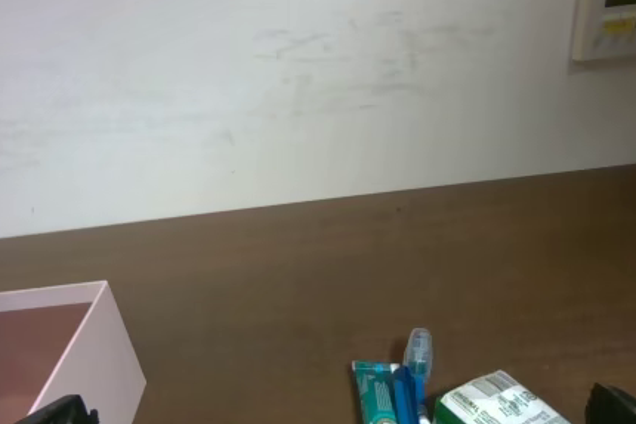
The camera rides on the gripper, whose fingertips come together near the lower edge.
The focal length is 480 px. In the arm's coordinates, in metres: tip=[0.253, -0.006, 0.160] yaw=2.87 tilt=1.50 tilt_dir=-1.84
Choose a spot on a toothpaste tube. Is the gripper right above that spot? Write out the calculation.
Toothpaste tube: pixel (374, 373)
Spot straight below the gripper: below the image
Error right in the image ≈ 0.021 m
Error up in the image ≈ 0.180 m
Image right, in the arm's axes = (cos(yaw), sin(yaw)) = (cos(2.87), sin(2.87)) = (-0.963, 0.268)
Image up, in the arm's axes = (-sin(yaw), cos(yaw)) = (-0.268, -0.963)
Move = error right * image right + error up * image up = 0.021 * (-0.963, 0.268) + 0.180 * (-0.268, -0.963) = (-0.068, -0.168) m
Target = tip + move = (0.253, -0.006) + (-0.068, -0.168) = (0.185, -0.174) m
Length of the move = sqrt((-0.068)^2 + (-0.168)^2) = 0.181 m
Lined up (within 0.02 m)? 0.181 >= 0.02, so no
